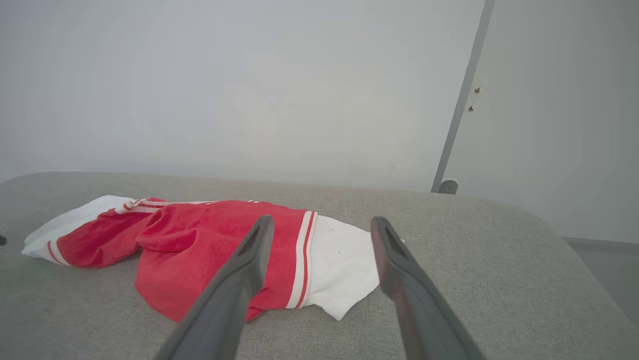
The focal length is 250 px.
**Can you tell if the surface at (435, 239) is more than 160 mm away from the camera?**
yes

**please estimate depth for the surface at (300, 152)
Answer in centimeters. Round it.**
Looks like 58 cm.

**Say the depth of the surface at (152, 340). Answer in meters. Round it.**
Approximately 0.22 m.

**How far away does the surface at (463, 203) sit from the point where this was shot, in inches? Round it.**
Maybe 15 in.

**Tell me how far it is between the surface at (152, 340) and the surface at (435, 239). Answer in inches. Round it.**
Roughly 13 in.

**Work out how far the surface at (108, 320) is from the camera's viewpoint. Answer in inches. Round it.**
9 in from the camera.

